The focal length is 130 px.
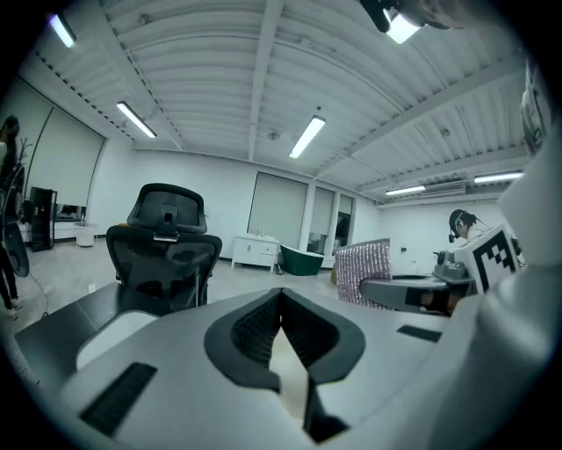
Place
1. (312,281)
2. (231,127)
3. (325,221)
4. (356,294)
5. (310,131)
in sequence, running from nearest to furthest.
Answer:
(356,294) → (310,131) → (231,127) → (312,281) → (325,221)

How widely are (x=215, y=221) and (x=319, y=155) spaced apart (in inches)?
112.14

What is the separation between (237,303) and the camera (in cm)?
7.7

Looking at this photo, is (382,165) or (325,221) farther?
(325,221)

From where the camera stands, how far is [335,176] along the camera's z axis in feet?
11.361

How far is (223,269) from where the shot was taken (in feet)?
8.476

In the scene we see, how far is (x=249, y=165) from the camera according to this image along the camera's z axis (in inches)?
128.04

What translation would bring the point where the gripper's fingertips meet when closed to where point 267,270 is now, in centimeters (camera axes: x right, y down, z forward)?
(-31.1, 108.3, 295.3)

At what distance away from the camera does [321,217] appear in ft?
12.662

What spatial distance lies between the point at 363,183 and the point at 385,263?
14.098 ft

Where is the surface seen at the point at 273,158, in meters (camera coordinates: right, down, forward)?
(-0.163, -1.638, 3.148)

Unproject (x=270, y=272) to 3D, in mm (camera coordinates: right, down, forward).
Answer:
(-214, 1154, 2995)

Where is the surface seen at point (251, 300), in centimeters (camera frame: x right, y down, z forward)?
(-2.0, 5.5, 8.5)

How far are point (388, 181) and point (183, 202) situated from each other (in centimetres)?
411.0

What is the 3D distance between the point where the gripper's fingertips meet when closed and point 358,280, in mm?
107

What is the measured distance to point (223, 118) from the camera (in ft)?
6.015

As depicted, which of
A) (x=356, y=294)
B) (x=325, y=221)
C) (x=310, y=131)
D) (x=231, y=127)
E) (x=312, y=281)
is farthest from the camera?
(x=325, y=221)

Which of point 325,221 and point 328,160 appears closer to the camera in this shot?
point 328,160

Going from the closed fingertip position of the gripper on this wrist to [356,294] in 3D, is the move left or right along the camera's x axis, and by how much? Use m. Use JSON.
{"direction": "right", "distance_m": 0.093}

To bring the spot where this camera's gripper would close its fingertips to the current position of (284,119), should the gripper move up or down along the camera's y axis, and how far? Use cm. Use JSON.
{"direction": "up", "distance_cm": 171.1}

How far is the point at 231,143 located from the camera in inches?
104.30

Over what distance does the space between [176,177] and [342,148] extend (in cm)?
386.1

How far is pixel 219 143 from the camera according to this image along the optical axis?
2.650 m

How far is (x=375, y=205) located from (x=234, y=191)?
4703 millimetres

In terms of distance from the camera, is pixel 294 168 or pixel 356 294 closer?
pixel 356 294

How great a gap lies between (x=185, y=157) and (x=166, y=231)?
11.737 feet

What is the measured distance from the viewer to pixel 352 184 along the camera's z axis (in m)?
3.738
